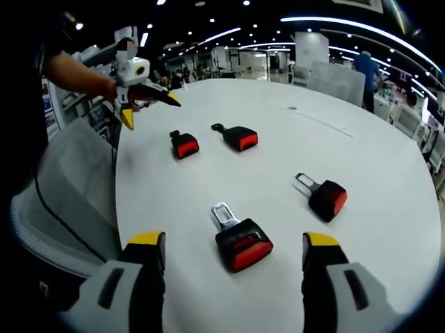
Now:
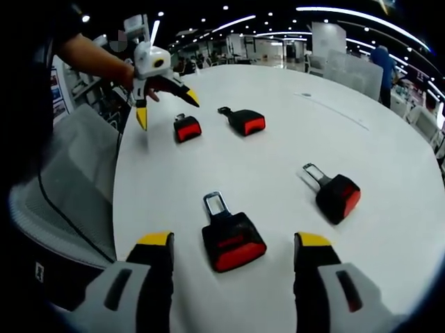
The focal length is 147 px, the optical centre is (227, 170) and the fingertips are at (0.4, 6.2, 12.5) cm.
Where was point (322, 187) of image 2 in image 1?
[313, 193]
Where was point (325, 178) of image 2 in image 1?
[314, 185]
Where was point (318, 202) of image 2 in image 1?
[310, 206]
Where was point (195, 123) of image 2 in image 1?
[192, 140]
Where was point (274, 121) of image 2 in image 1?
[264, 136]
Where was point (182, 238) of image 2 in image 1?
[195, 245]
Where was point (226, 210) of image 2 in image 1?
[233, 218]
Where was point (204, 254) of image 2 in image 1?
[219, 258]
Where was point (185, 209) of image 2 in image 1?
[193, 219]
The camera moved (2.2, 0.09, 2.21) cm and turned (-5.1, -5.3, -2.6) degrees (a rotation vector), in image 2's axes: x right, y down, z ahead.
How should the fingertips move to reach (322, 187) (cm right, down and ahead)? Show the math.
Match in image 1: (313, 193)
Lens distortion: too large to triangulate
Estimated depth ≈ 14.3 cm
Right of the camera ≈ 11.0 cm
Down from the camera ≈ 2.0 cm
Offset = (right, down, depth) − fingertips = (11.0, 2.0, 14.3) − (0.4, 6.2, 12.5) = (10.6, -4.2, 1.8) cm
Is that point where the fingertips would close? no
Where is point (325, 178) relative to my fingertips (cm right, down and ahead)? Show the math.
Match in image 1: (314, 185)
Lens distortion: too large to triangulate
Estimated depth ≈ 15.8 cm
Right of the camera ≈ 12.4 cm
Down from the camera ≈ 1.1 cm
Offset = (right, down, depth) − fingertips = (12.4, 1.1, 15.8) − (0.4, 6.2, 12.5) = (12.0, -5.1, 3.3) cm
Is that point where the fingertips would close? no
